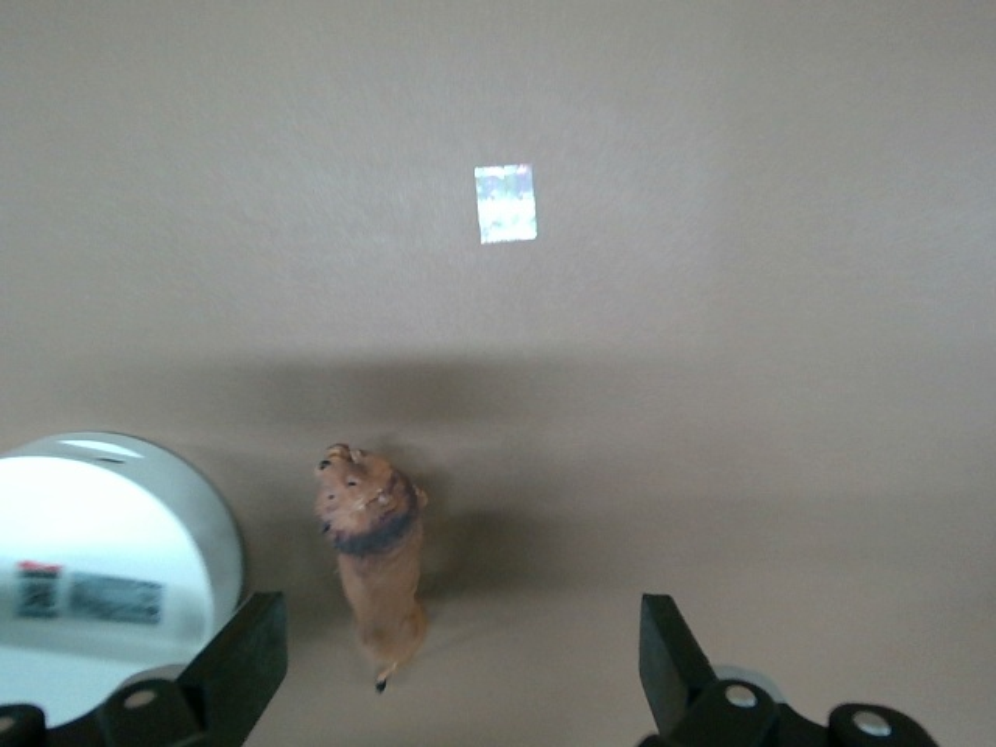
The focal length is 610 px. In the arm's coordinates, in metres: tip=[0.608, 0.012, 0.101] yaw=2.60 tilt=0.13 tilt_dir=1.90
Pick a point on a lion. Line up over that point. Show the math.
Lion: at (374, 568)
Going straight down, the gripper lands at: (456, 482)
Gap right in the image ≈ -0.030 m
Gap up in the image ≈ -0.009 m
Image right, in the arm's axes = (cos(yaw), sin(yaw)) = (cos(2.60), sin(2.60)) = (-0.857, 0.516)
Image up, in the arm's axes = (-sin(yaw), cos(yaw)) = (-0.516, -0.857)
Move = gap right · image right + gap up · image up = -0.030 · (-0.857, 0.516) + (-0.009) · (-0.516, -0.857) = (0.030, -0.008) m
Target = tip + move = (0.608, 0.012) + (0.030, -0.008) = (0.638, 0.004) m
Length of the move = √(0.030² + (-0.008)²) = 0.031 m
Lined up to begin with (within 0.02 m)? 0.031 ≥ 0.02, so no
